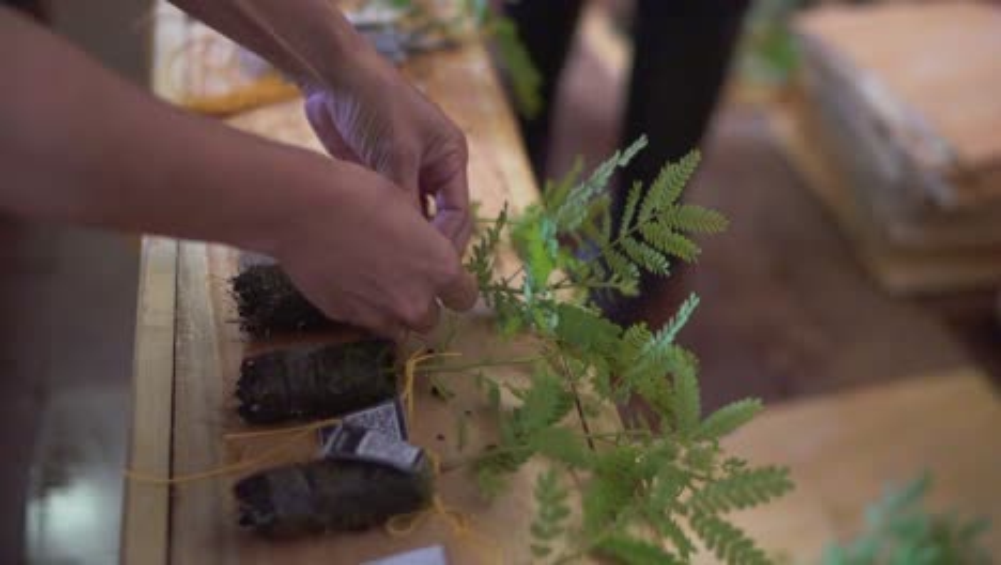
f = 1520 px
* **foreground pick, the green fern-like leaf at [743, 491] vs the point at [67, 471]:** The green fern-like leaf at [743, 491].
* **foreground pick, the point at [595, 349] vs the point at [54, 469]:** The point at [595, 349].
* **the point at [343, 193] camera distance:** 89.6 cm.
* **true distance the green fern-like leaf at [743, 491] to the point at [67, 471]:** 66.1 cm.
